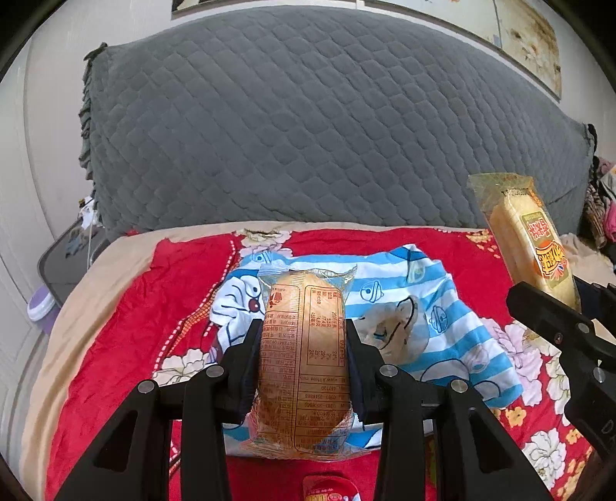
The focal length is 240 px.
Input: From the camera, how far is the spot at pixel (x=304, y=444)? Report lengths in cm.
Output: Somewhere near 7.3 cm.
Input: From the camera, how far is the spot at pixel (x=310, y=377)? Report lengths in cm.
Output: Somewhere near 8.6 cm.
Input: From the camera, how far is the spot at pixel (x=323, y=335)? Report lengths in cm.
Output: Somewhere near 9.8 cm.
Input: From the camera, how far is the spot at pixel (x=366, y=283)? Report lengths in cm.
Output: Somewhere near 33.8 cm.
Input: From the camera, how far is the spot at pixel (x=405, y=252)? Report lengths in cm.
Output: Somewhere near 33.7 cm.
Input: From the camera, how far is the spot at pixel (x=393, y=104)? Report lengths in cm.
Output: Somewhere near 42.7 cm.
